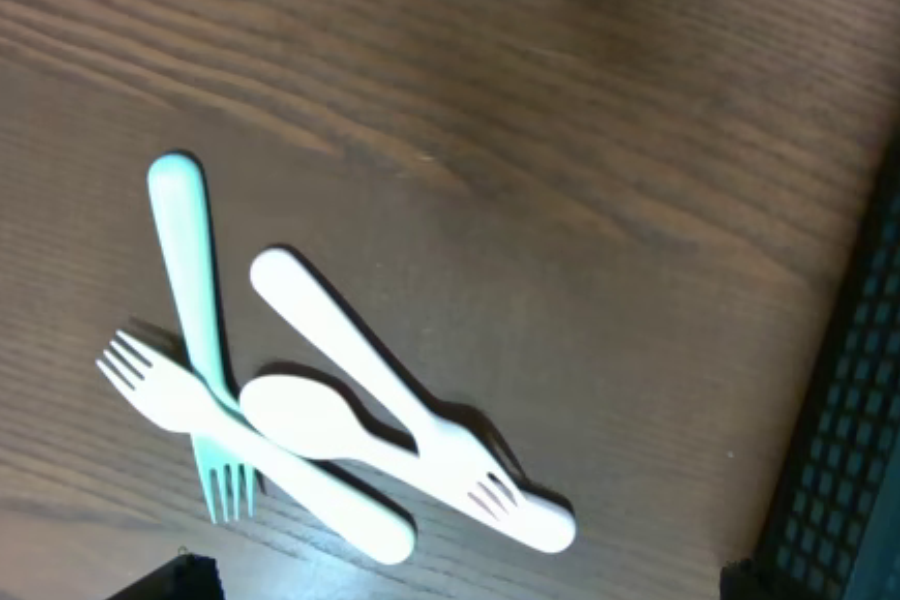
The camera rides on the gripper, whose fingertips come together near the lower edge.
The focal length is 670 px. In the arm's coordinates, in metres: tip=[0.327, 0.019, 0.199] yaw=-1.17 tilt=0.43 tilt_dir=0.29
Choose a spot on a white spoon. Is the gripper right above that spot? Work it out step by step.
White spoon: at (296, 408)
Going straight down, the gripper lands at: (439, 418)
Offset right in the image ≈ -0.062 m
Offset up in the image ≈ 0.003 m
Image right, in the arm's axes = (cos(yaw), sin(yaw)) = (cos(-1.17), sin(-1.17)) = (0.390, -0.921)
Image up, in the arm's axes = (-sin(yaw), cos(yaw)) = (0.921, 0.390)
Move = offset right * image right + offset up * image up = -0.062 * (0.390, -0.921) + 0.003 * (0.921, 0.390) = (-0.021, 0.058) m
New position = tip + move = (0.327, 0.019) + (-0.021, 0.058) = (0.306, 0.077) m
Distance to move = sqrt((-0.021)^2 + 0.058^2) = 0.062 m
Lined up (within 0.02 m)? 0.062 >= 0.02, so no
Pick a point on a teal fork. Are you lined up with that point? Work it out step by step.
Teal fork: at (176, 187)
Going straight down, the gripper lands at: (439, 418)
Offset right in the image ≈ -0.113 m
Offset up in the image ≈ 0.099 m
Image right, in the arm's axes = (cos(yaw), sin(yaw)) = (cos(-1.17), sin(-1.17)) = (0.390, -0.921)
Image up, in the arm's axes = (-sin(yaw), cos(yaw)) = (0.921, 0.390)
Move = offset right * image right + offset up * image up = -0.113 * (0.390, -0.921) + 0.099 * (0.921, 0.390) = (0.047, 0.143) m
New position = tip + move = (0.327, 0.019) + (0.047, 0.143) = (0.374, 0.162) m
Distance to move = sqrt(0.047^2 + 0.143^2) = 0.151 m
Lined up (within 0.02 m)? 0.151 >= 0.02, so no
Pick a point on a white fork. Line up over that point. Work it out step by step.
White fork: at (158, 385)
Going straight down, the gripper lands at: (439, 418)
Offset right in the image ≈ -0.119 m
Offset up in the image ≈ 0.014 m
Image right, in the arm's axes = (cos(yaw), sin(yaw)) = (cos(-1.17), sin(-1.17)) = (0.390, -0.921)
Image up, in the arm's axes = (-sin(yaw), cos(yaw)) = (0.921, 0.390)
Move = offset right * image right + offset up * image up = -0.119 * (0.390, -0.921) + 0.014 * (0.921, 0.390) = (-0.034, 0.115) m
New position = tip + move = (0.327, 0.019) + (-0.034, 0.115) = (0.293, 0.134) m
Distance to move = sqrt((-0.034)^2 + 0.115^2) = 0.120 m
Lined up before the move (within 0.02 m)? 0.120 >= 0.02, so no
